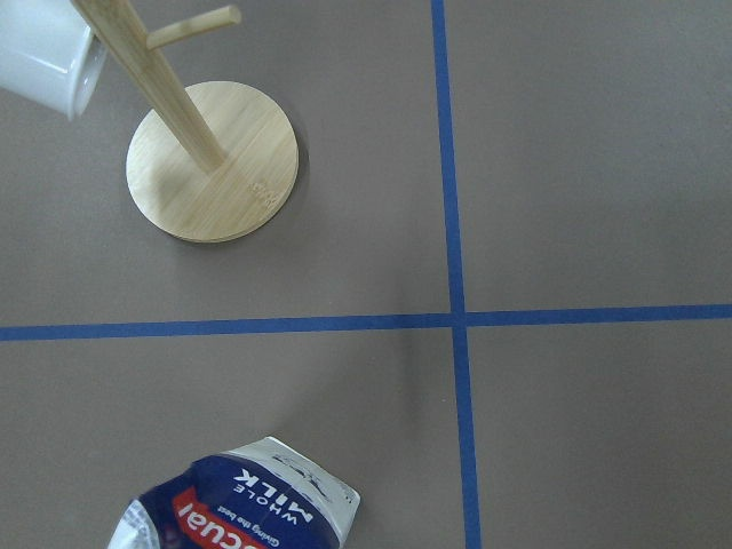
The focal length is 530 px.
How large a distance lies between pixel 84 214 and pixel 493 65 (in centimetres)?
33.7

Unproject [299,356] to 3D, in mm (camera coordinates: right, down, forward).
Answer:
(-48, 56, 374)

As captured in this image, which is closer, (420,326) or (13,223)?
(420,326)

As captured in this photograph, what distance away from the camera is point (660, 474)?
13.60 inches

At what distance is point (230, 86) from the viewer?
411 millimetres

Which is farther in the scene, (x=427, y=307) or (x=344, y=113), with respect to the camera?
(x=344, y=113)

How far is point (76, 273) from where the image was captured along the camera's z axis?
0.396 metres

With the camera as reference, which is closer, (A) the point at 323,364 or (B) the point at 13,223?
(A) the point at 323,364

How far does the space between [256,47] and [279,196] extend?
0.448 ft

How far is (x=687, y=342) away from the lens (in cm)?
36.3

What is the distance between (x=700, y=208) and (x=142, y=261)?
0.410 metres

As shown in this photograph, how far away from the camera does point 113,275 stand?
394 mm

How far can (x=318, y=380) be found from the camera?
37.0cm

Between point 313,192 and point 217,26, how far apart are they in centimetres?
16.8

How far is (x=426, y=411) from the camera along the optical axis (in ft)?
1.185

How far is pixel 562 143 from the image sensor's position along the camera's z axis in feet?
1.314

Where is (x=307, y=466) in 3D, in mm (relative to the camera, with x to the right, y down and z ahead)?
(-35, 111, 314)

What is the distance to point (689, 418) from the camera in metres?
0.352

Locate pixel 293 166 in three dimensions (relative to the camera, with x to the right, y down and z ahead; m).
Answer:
(-0.054, -0.082, 0.395)

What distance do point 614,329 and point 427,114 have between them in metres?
0.209

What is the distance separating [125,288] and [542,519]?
1.084 feet
